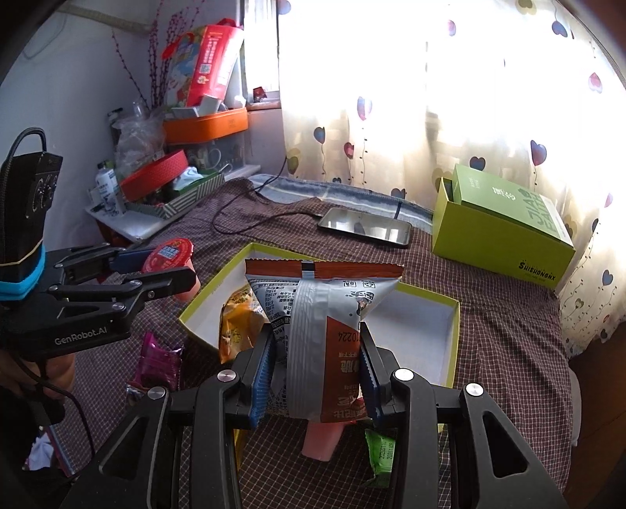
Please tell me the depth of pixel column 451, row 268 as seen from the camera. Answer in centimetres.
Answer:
32.3 centimetres.
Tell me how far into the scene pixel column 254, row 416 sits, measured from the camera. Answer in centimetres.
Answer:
6.4 centimetres.
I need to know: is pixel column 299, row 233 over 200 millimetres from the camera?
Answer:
Yes.
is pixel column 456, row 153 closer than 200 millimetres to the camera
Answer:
No.
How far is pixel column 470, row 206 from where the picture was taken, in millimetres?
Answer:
291 millimetres.
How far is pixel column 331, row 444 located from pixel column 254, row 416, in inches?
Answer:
5.1 inches.
